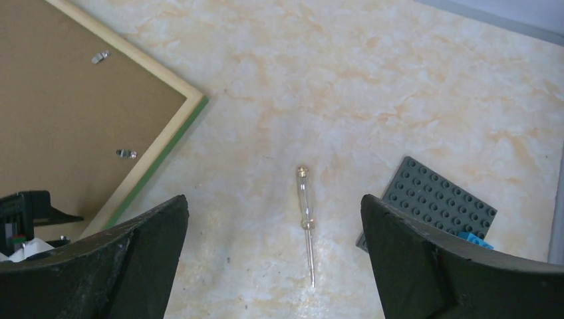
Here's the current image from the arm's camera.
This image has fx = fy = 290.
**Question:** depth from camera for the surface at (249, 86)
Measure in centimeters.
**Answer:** Estimated at 36.6 cm.

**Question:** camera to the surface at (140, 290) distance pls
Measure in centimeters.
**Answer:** Maybe 9.5 cm.

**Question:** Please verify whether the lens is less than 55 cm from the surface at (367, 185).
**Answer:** yes

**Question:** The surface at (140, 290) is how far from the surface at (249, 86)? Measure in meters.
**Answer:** Looks like 0.304 m.

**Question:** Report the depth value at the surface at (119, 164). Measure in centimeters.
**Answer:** About 34.2 cm from the camera.

